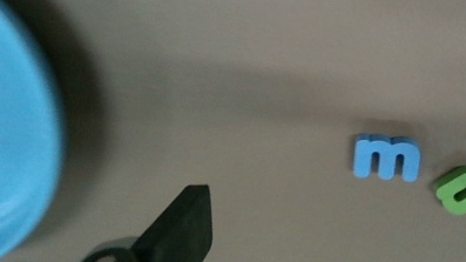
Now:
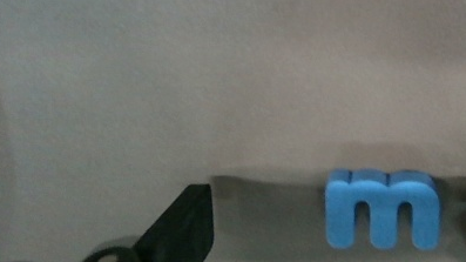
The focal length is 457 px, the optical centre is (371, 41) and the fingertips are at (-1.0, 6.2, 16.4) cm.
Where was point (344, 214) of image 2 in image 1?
[365, 158]
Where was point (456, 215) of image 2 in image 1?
[429, 164]
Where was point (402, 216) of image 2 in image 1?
[397, 161]
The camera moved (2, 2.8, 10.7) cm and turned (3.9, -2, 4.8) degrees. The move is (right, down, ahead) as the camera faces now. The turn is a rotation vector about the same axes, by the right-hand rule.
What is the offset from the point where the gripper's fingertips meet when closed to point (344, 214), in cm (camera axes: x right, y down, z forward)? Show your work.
Match in image 1: (365, 158)
Lens distortion: small
Without the rotation = (365, 158) rotated by (-3.9, 2, -4.8) degrees = (392, 191)
Disparity in x = 392 - 344 = 48 px
Pixels from centre = 392 - 371 = 21 px
Depth = (focal length × move right - pixels from centre × move ahead) / disparity = (457 × 2 - 21 × 10.7) / 48 = (914 - 224.7) / 48 = 689.3 / 48 = 14.4 cm
Right of the camera = (x - centre x) × depth / focal length = (344 - 371) × 14.4 / 457 = -0.9 cm
Down from the camera = (y - centre y) × depth / focal length = (214 - 41) × 14.4 / 457 = 5.5 cm
Offset = (right, down, depth) - fingertips = (-0.9, 5.5, 14.4) - (-1.0, 6.2, 16.4) = (0.1, -0.7, -2.0) cm
Between the fingers? yes
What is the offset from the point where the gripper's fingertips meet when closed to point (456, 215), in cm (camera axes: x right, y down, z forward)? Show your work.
Match in image 1: (429, 164)
Lens distortion: small
Without the rotation = (429, 164) rotated by (-3.9, 2, -4.8) degrees = (458, 193)
Disparity in y = 193 - 215 = -22 px
Pixels from centre = 193 - 41 = 152 px
Depth = (focal length × move down - pixels from centre × move ahead) / disparity = (457 × 2.8 - 152 × 10.7) / (-22) = (1279.6 - 1626.4) / (-22) = -346.8 / (-22) = 15.8 cm
Right of the camera = (x - centre x) × depth / focal length = (456 - 371) × 15.8 / 457 = 2.9 cm
Down from the camera = (y - centre y) × depth / focal length = (215 - 41) × 15.8 / 457 = 6.0 cm
Offset = (right, down, depth) - fingertips = (2.9, 6.0, 15.8) - (-1.0, 6.2, 16.4) = (3.9, -0.2, -0.6) cm
Between the fingers? maybe
